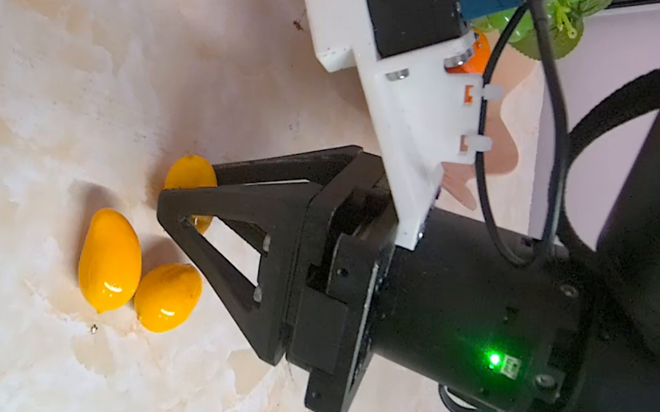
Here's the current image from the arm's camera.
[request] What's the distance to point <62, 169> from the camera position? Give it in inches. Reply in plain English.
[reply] The distance between the lens and point <62, 169> is 7.7 in.
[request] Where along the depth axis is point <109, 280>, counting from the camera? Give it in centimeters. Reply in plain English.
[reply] The camera sees point <109, 280> at a depth of 20.0 cm.
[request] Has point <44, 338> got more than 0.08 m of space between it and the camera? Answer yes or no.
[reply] yes
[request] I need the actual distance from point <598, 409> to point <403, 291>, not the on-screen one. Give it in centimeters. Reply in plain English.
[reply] Measured point to point, point <598, 409> and point <403, 291> are 5.7 cm apart.
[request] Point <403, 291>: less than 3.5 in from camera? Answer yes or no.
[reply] no
